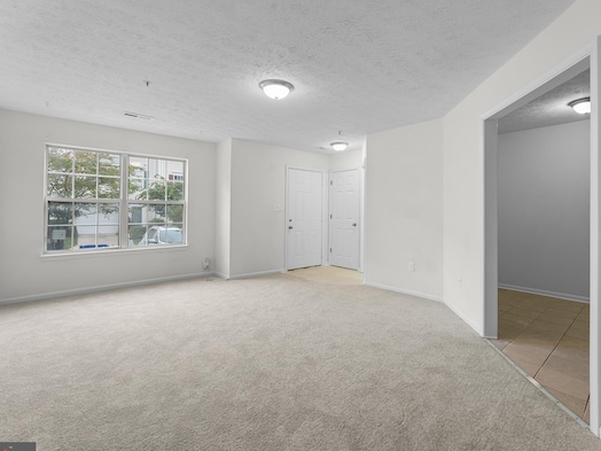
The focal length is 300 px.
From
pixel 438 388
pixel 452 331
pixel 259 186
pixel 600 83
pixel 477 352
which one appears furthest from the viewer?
pixel 259 186

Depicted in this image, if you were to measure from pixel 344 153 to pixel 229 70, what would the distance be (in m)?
4.12

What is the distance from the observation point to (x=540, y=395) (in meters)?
1.96

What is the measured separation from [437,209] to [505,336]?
1.80m

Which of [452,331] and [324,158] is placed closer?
[452,331]

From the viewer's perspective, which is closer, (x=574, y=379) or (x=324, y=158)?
(x=574, y=379)

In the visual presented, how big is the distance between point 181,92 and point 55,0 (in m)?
1.48

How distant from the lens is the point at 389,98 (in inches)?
136

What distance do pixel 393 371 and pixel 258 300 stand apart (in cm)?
244

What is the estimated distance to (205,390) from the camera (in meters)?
2.18

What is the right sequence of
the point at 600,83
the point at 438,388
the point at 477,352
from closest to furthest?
1. the point at 600,83
2. the point at 438,388
3. the point at 477,352

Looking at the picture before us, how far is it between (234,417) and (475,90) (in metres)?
3.72

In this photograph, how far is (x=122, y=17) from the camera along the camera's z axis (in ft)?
7.24

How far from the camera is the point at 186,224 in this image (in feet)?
19.1

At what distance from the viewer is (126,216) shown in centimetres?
528

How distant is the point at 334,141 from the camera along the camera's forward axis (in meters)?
5.70

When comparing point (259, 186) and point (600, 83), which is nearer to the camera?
point (600, 83)

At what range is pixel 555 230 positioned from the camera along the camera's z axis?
14.4 feet

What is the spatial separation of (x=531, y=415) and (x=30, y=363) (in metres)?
3.73

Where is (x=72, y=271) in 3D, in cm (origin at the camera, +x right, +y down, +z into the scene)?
(-337, 68, 481)

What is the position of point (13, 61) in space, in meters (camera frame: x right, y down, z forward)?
(-2.59, -1.49, 2.95)

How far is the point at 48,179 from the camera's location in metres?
4.68

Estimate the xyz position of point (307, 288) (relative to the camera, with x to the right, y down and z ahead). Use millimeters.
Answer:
(147, 1036, 4994)
